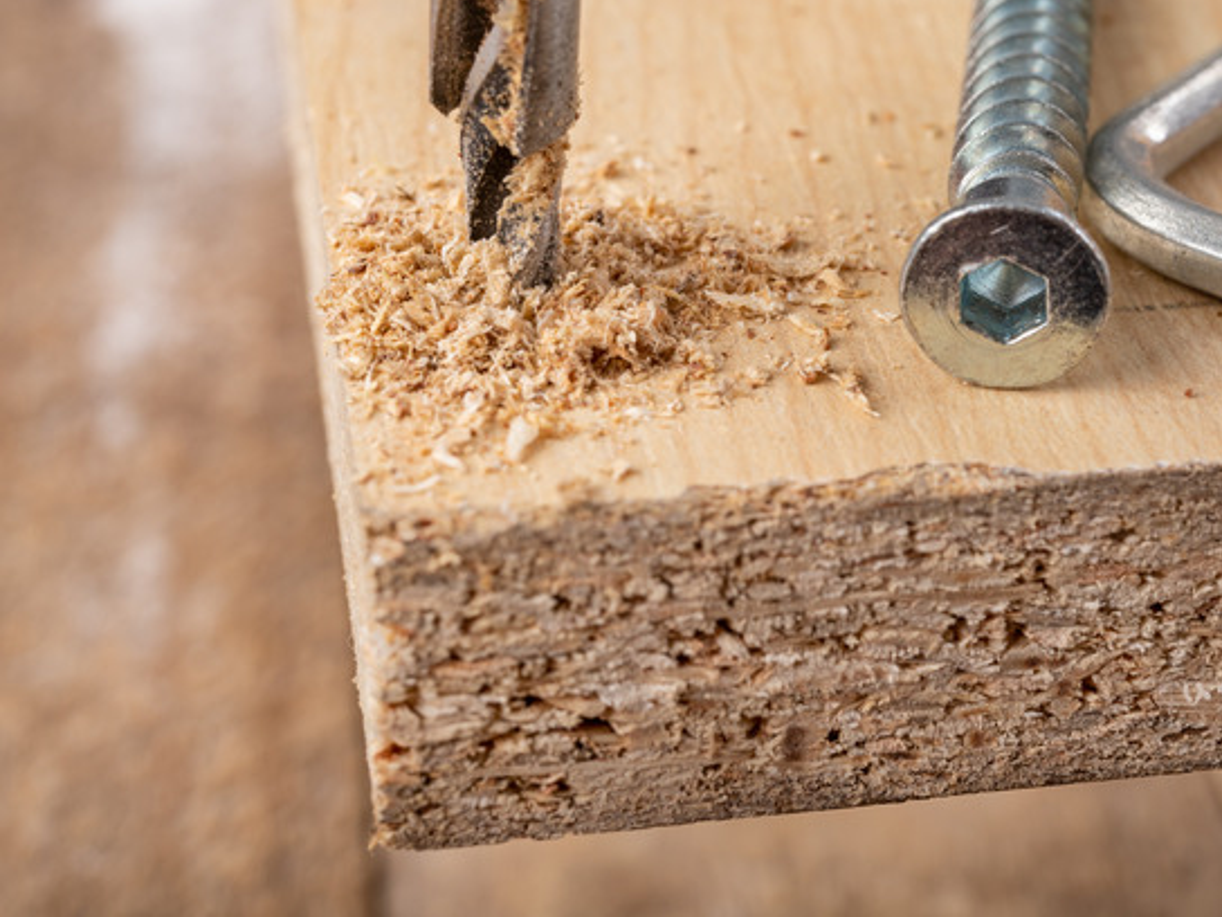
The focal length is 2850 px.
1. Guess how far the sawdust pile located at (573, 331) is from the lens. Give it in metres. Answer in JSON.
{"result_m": 0.142}
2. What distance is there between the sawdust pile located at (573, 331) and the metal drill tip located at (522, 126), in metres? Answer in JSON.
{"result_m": 0.011}
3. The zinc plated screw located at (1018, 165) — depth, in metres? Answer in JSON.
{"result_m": 0.141}
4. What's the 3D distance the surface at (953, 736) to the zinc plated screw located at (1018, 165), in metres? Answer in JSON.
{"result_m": 0.029}
